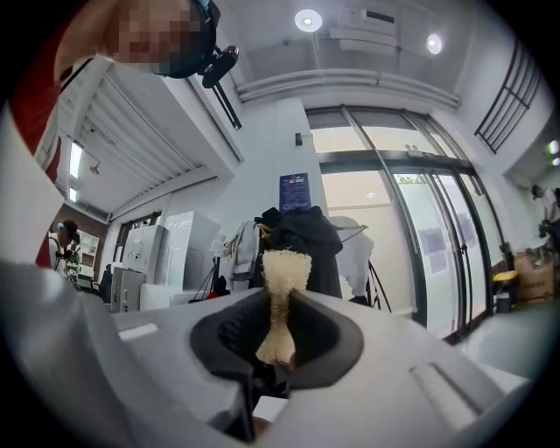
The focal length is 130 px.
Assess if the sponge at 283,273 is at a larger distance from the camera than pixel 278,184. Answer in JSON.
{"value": false}
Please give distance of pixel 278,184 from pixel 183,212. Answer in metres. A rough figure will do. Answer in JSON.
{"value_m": 1.40}
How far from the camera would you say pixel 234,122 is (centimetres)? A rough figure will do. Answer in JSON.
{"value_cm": 196}
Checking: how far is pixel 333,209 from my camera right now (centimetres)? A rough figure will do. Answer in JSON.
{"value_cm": 152}
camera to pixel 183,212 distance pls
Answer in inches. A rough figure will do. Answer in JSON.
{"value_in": 63}
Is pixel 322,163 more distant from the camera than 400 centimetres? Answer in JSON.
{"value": false}
